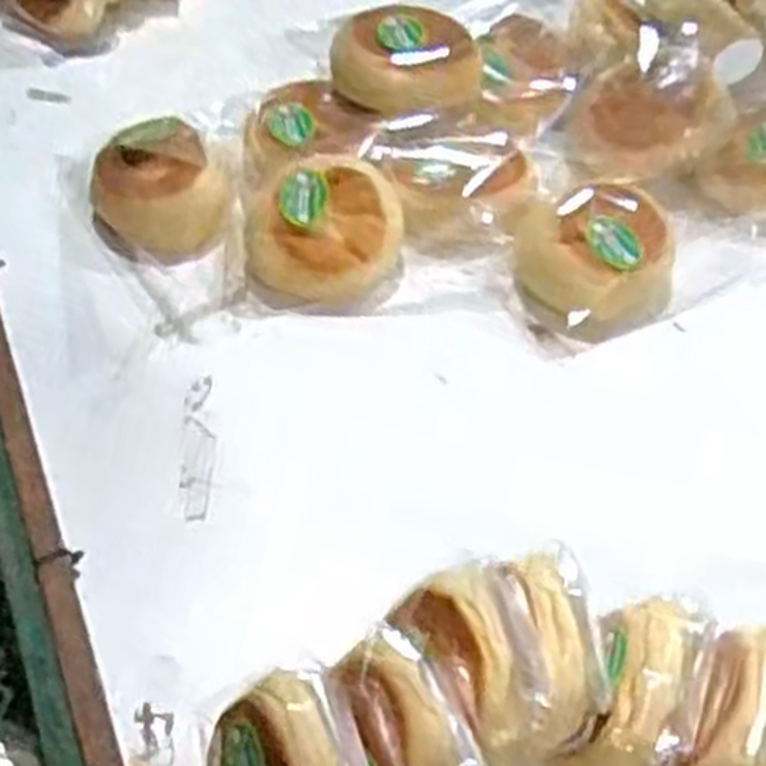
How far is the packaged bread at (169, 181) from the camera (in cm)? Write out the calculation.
Endpoints: (160, 117), (160, 263)
Real size ≈ 9.4 cm
Size in pixels = 263 − 117 = 146 px
Focal length ≈ 1090 px
Distance = focal length × real size ÷ size in pixels = 1090 × 9.4 ÷ 146 = 70.2 cm
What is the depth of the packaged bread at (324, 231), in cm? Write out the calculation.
Endpoints: (243, 231), (405, 231)
Real size ≈ 10.0 cm
Size in pixels = 405 − 243 = 162 px
Distance = focal length × real size ÷ size in pixels = 1090 × 10.0 ÷ 162 = 67.3 cm
